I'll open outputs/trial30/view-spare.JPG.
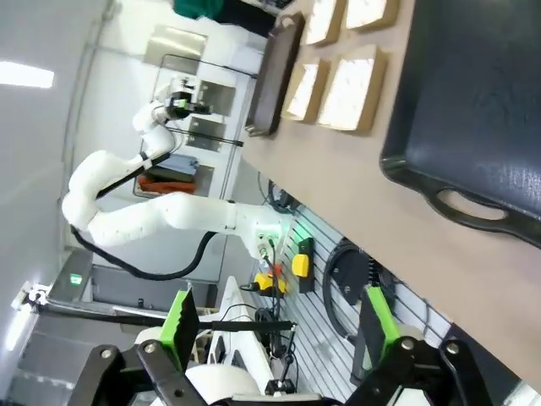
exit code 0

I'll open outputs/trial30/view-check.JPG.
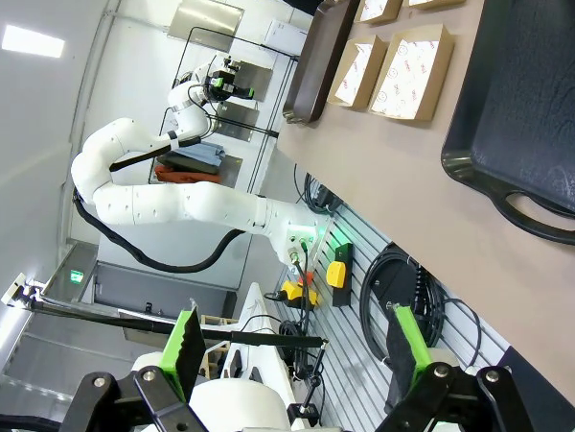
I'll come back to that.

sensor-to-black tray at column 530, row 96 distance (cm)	27
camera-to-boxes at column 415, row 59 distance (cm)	44
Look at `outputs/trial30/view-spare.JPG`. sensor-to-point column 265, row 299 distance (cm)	100
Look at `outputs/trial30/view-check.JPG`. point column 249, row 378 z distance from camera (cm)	108
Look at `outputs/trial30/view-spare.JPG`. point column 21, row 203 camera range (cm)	238
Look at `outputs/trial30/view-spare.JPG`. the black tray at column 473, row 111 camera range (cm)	26
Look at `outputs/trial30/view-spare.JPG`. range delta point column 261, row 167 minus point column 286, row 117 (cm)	16
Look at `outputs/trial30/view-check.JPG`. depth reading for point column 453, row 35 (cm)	39
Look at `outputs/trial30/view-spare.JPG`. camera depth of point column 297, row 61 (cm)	76
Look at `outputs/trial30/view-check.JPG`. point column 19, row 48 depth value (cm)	182
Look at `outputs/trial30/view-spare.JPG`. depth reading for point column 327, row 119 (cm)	53
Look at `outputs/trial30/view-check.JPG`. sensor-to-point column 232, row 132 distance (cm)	435
